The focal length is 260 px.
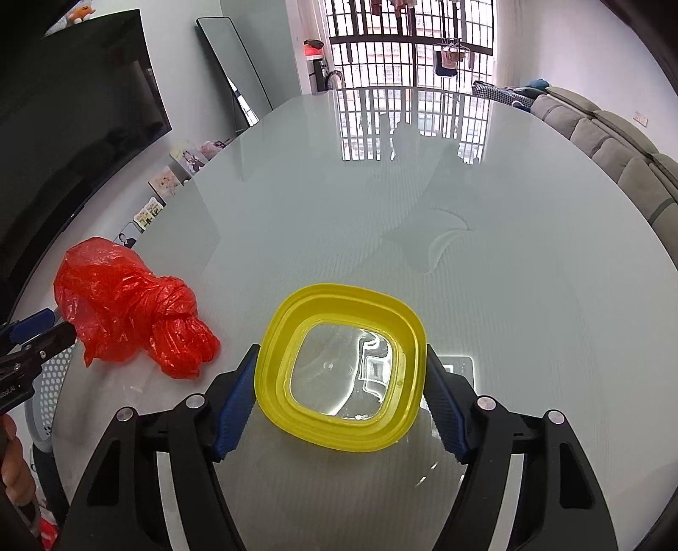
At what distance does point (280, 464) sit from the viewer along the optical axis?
111 millimetres

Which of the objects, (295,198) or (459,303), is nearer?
(459,303)

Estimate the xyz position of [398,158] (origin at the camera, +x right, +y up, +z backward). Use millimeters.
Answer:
(75, 168, -298)

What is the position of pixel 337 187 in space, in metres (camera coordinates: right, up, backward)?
(-0.003, 0.107, -0.262)

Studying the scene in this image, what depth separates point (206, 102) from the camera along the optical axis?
1.24 m

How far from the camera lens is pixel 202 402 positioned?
7.2 cm

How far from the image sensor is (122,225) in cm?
83.3

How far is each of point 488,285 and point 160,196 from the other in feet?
4.34

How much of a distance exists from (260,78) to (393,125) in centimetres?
189.2

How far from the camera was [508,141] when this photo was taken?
0.35m

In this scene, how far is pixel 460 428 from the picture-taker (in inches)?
2.58

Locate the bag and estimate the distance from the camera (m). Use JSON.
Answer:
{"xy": [127, 305], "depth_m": 0.129}

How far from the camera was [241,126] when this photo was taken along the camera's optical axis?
5.334 ft

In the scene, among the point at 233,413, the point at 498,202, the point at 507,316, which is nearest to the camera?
the point at 233,413

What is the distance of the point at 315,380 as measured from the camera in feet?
0.46

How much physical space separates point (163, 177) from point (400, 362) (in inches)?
53.81

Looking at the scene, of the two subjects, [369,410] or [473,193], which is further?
[473,193]

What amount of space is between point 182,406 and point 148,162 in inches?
55.44
